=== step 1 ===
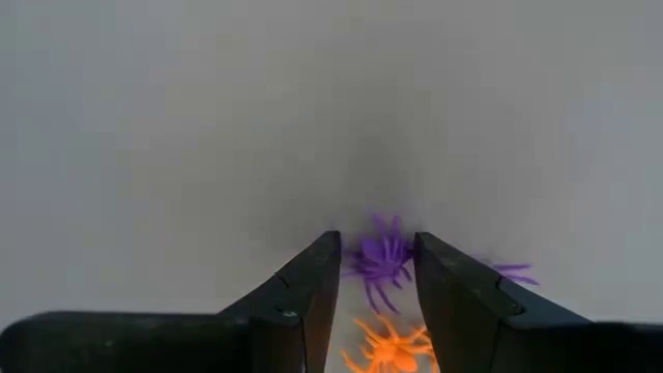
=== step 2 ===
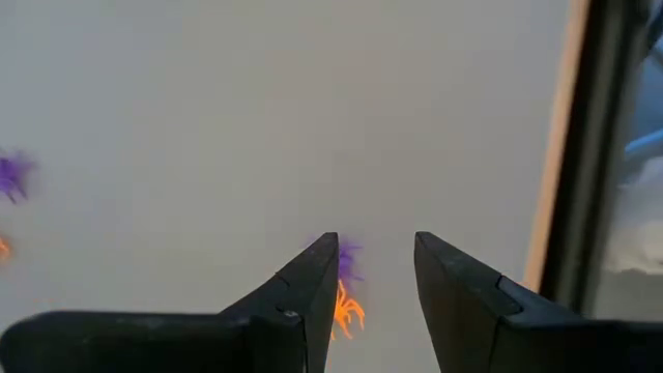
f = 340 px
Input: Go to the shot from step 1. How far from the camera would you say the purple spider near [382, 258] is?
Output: About 11.3cm from the camera.
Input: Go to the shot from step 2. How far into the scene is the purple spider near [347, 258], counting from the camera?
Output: That's 18.4cm.
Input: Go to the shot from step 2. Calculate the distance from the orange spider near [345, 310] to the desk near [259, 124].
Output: They're about 11.3cm apart.
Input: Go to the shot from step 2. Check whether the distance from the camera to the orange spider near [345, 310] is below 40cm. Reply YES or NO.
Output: YES
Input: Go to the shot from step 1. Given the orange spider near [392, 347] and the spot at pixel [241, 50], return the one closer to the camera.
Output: Closer: the spot at pixel [241, 50]
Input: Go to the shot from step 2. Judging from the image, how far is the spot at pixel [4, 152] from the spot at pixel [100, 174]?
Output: 5.9cm
